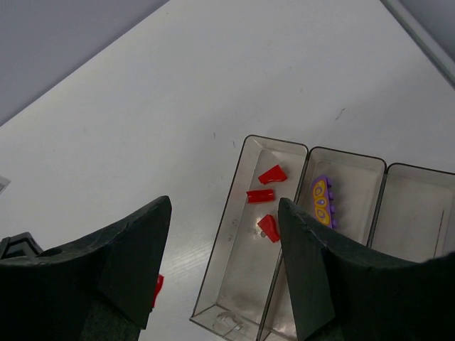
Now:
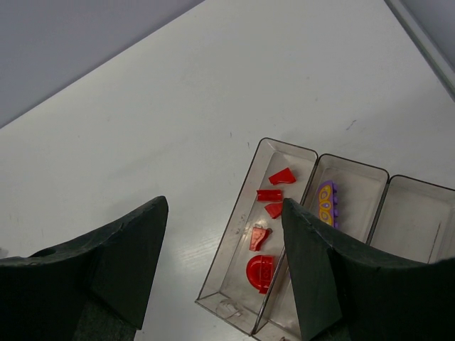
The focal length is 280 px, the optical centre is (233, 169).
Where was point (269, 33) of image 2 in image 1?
[245, 23]
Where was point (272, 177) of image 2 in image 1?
[262, 176]
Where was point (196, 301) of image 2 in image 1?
[191, 319]
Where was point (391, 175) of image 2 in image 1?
[388, 164]
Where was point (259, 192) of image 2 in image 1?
[249, 193]
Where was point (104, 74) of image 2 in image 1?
[75, 82]
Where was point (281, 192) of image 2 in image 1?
[272, 191]
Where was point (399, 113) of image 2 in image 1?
[390, 97]
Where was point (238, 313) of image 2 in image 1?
[237, 327]
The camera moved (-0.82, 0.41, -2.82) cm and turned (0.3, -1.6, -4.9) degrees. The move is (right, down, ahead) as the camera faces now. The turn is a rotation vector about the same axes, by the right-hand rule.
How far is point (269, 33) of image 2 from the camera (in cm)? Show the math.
Match in image 1: (245, 23)
Lens distortion: small
With the camera's turn undone = (245, 23) rotated by (-0.3, 1.6, 4.9) degrees = (265, 26)
Shift in y = 26 - 33 = -7 px, too small to triangulate
Depth by eye ≈ 47.6 cm
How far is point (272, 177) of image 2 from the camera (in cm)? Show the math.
Match in image 1: (262, 176)
Lens distortion: small
With the camera's turn undone = (262, 176) rotated by (-0.3, 1.6, 4.9) degrees = (269, 180)
Shift in x = 269 - 272 = -3 px, too small to triangulate
Depth by eye ≈ 39.6 cm
